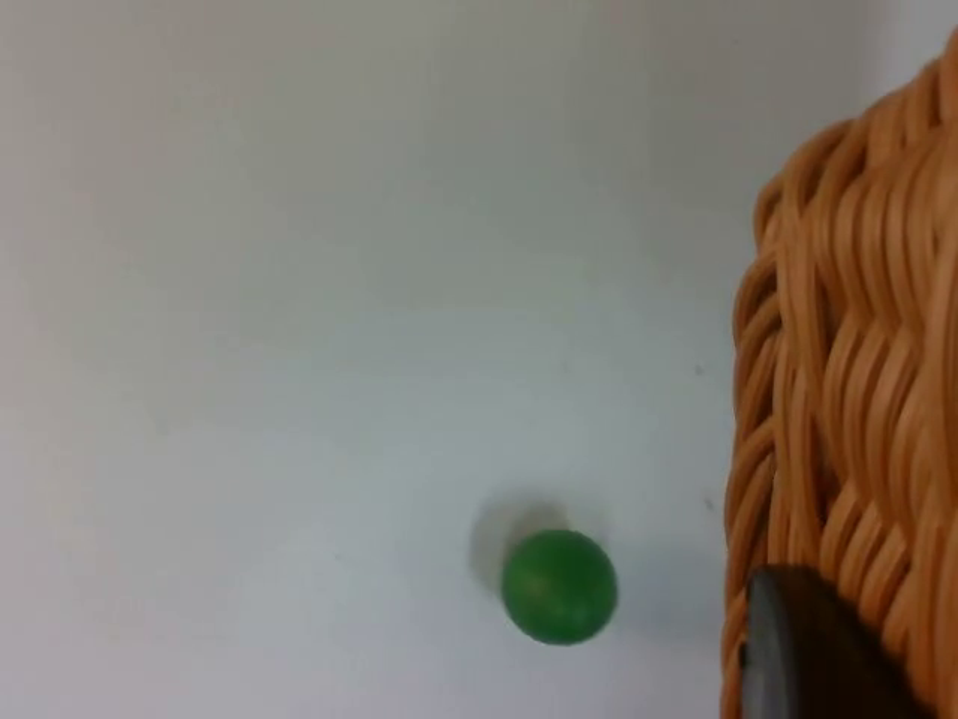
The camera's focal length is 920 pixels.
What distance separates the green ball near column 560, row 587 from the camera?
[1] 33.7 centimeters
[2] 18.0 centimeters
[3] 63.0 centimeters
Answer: [1] 33.7 centimeters
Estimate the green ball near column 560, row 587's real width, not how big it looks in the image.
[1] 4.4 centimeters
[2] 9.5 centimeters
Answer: [1] 4.4 centimeters
